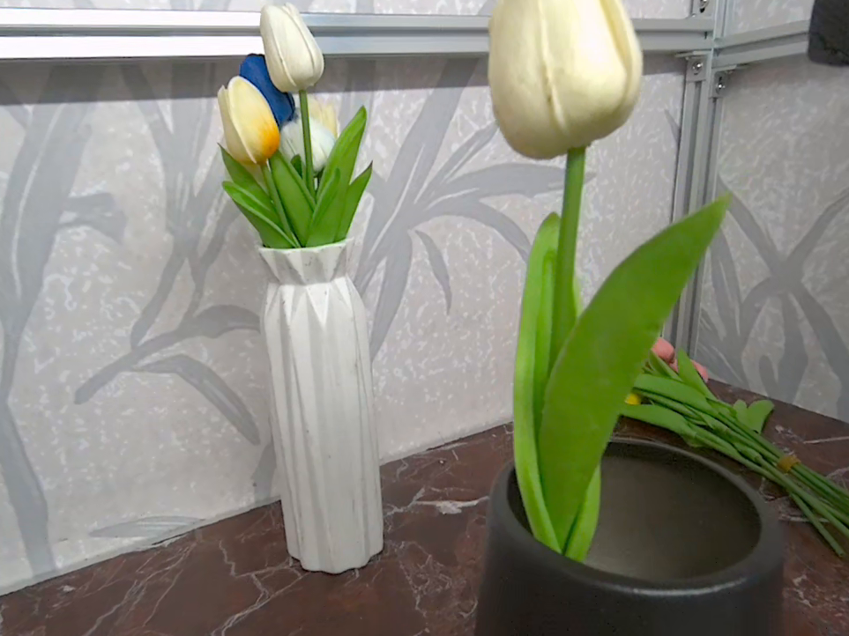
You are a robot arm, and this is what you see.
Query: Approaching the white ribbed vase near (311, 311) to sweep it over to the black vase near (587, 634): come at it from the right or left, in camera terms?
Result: Left
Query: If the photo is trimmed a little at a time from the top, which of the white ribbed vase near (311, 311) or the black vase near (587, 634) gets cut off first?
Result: The white ribbed vase
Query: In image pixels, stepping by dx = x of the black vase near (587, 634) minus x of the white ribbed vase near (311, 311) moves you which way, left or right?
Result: Right
